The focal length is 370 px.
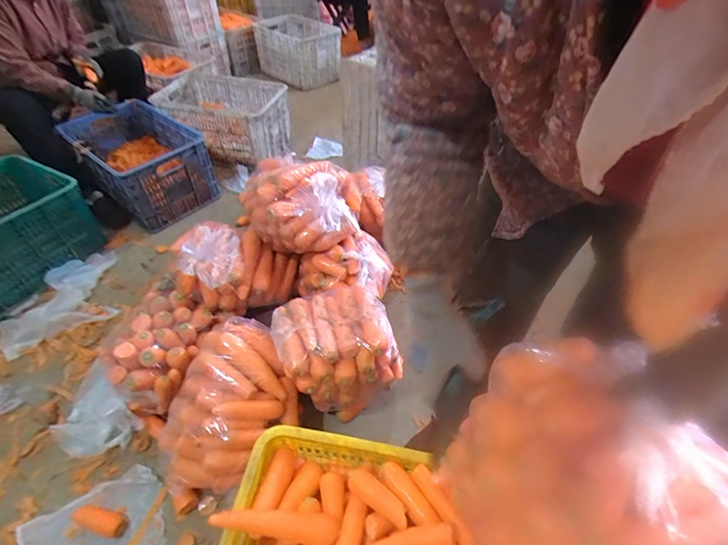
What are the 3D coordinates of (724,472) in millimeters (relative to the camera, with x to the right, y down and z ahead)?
(383, 213, 393)

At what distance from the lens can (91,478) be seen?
932 millimetres

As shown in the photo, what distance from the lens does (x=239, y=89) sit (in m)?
1.831

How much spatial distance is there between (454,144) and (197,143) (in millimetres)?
1428

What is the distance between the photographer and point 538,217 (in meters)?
0.403

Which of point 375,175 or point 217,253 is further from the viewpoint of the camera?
point 375,175

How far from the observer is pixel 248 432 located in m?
0.795

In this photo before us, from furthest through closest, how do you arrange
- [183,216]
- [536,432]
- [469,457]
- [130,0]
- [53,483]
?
[130,0] → [183,216] → [53,483] → [469,457] → [536,432]

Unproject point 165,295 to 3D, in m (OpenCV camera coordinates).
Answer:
(-0.550, 0.063, 1.025)

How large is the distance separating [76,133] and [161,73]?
2.335ft

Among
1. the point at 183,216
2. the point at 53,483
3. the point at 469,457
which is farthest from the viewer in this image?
the point at 183,216

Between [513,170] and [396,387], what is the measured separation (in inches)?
30.25

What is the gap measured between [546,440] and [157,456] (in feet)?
3.092

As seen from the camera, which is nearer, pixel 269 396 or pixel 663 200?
pixel 663 200

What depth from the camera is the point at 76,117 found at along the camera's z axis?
2134 millimetres

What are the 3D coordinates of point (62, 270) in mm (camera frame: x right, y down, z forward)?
(-1175, -8, 1439)

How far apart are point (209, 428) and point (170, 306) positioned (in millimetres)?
363

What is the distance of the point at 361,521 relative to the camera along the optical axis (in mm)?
593

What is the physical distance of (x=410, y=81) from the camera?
30.6 cm

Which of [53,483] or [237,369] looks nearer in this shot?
[237,369]

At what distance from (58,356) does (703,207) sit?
63.74 inches

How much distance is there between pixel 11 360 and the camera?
4.108 feet

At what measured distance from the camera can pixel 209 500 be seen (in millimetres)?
867
